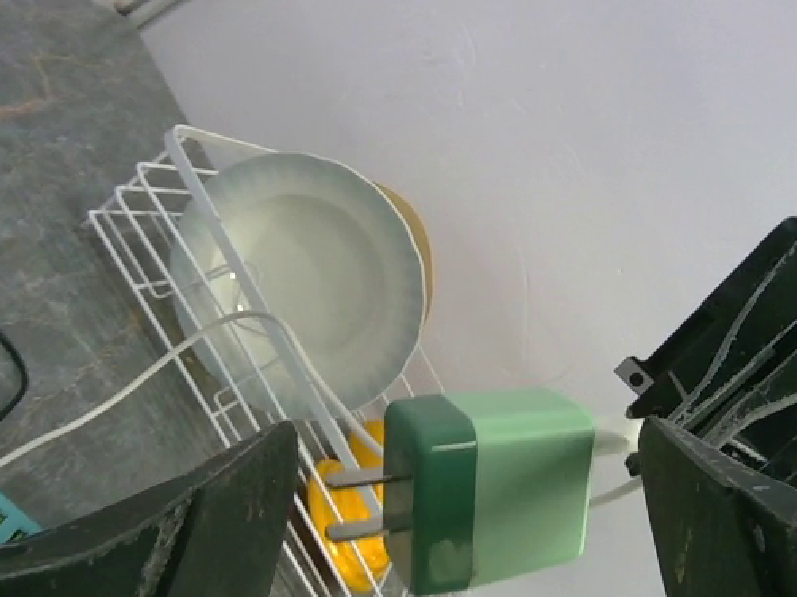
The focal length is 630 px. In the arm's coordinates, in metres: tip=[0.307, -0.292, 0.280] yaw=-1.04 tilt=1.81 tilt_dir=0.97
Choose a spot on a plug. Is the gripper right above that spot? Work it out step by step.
Plug: at (485, 480)
Spot straight below the gripper: (467, 432)
Gap right in the picture ≈ 0.003 m
Gap up in the picture ≈ -0.018 m
Picture right, in the arm's axes = (cos(yaw), sin(yaw)) = (cos(-1.04), sin(-1.04)) = (0.506, -0.862)
Picture up, in the arm's axes = (-sin(yaw), cos(yaw)) = (0.862, 0.506)
Move = gap right × picture right + gap up × picture up = 0.003 × (0.506, -0.862) + (-0.018) × (0.862, 0.506) = (-0.014, -0.012) m
Target = tip + move = (0.307, -0.292) + (-0.014, -0.012) = (0.293, -0.304) m
Distance to move = √((-0.014)² + (-0.012)²) = 0.018 m
Lined up (within 0.02 m)? 0.018 < 0.02, so yes
